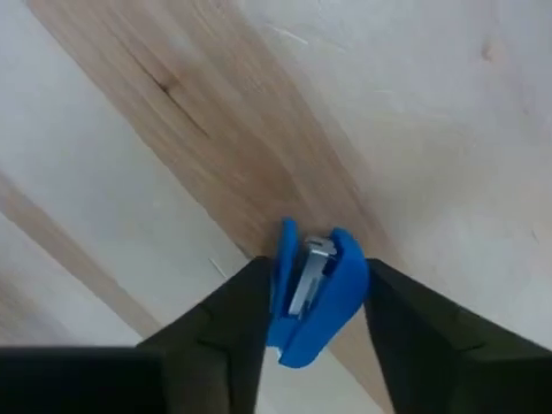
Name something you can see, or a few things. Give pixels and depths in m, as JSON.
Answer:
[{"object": "small blue stapler remover", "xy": [311, 293], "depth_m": 0.100}]

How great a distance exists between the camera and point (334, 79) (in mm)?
94

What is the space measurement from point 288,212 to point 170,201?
0.03 metres

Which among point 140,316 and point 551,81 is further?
point 140,316

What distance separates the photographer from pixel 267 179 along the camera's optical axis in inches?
4.07

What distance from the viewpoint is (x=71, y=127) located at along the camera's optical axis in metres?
0.10

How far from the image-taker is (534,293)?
121mm

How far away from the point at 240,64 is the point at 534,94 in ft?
0.26

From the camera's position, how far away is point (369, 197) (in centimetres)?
10.6

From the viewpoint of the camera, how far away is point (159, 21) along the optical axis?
0.09 meters

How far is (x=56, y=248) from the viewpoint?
0.355 feet

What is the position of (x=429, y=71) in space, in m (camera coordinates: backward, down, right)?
(-0.094, -0.035, 0.039)

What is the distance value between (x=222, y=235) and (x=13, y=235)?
5.9 cm

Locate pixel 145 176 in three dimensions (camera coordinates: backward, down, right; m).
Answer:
(-0.102, -0.008, -0.035)

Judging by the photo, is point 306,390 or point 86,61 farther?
point 306,390

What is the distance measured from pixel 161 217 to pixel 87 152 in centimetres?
2.5

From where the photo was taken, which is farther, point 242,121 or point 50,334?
point 50,334

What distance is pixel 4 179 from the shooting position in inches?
3.95
